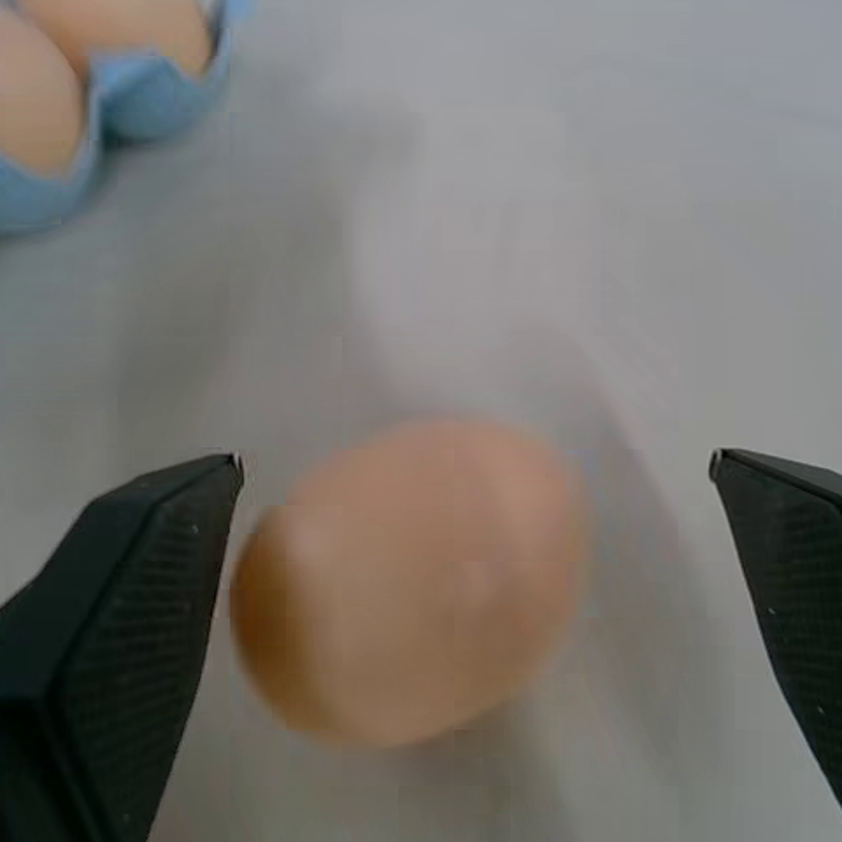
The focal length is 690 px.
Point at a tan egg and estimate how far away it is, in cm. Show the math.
Pixel: (171, 27)
Endpoints: (51, 37), (211, 37)
Size in the image = 211 - 51 = 160 px
Actual size ≈ 3.7 cm
Distance from the camera = focal length × actual size / size in the image = 690 × 3.7 / 160 = 16.0 cm
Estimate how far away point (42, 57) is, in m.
0.154
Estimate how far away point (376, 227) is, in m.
0.178
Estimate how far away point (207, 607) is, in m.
0.084
